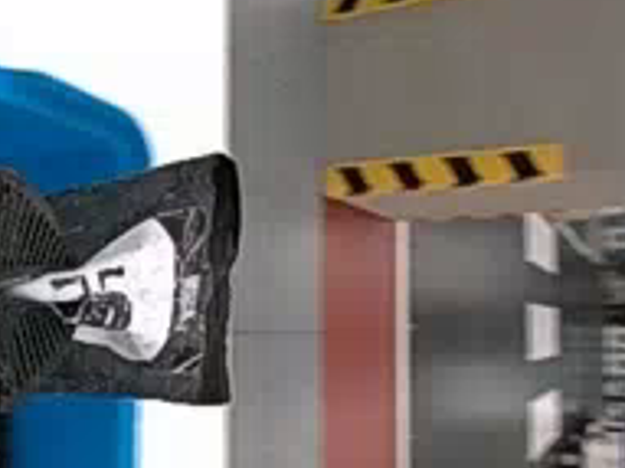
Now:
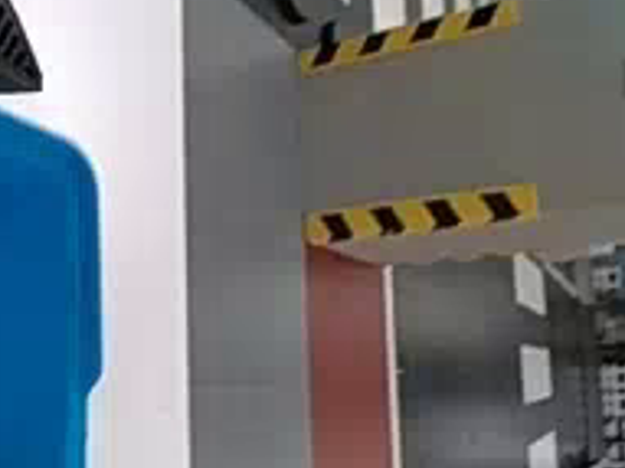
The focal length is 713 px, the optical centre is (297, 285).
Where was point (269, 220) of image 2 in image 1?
[287, 171]
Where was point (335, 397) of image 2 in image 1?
[345, 350]
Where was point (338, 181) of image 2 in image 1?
[362, 133]
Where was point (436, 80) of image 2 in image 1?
[464, 31]
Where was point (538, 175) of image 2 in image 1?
[564, 134]
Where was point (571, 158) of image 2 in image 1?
[599, 118]
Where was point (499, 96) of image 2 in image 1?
[528, 50]
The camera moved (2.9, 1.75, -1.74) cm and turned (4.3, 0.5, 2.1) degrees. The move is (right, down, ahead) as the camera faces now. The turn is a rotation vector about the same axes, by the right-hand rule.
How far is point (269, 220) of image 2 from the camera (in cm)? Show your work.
Same point in image 1: (287, 171)
Lens distortion: small
With the camera's turn undone = (287, 171) rotated by (-4.3, -0.5, -2.1) degrees = (278, 226)
Shift in x = 278 - 269 = 9 px, too small to triangulate
Depth by eye ≈ 229.9 cm
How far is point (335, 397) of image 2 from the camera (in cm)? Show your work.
Same point in image 1: (345, 350)
Lens distortion: small
With the camera's turn undone = (345, 350) rotated by (-4.3, -0.5, -2.1) degrees = (343, 403)
Shift in x = 343 - 335 = 8 px, too small to triangulate
Depth by eye ≈ 261.8 cm
